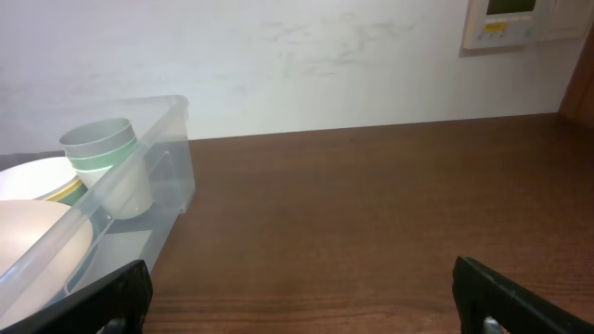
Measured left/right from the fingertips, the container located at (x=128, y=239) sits 154 millimetres to the left.
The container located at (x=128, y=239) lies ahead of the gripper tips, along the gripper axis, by 150 millimetres.
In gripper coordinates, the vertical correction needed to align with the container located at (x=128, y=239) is 106 millimetres down.
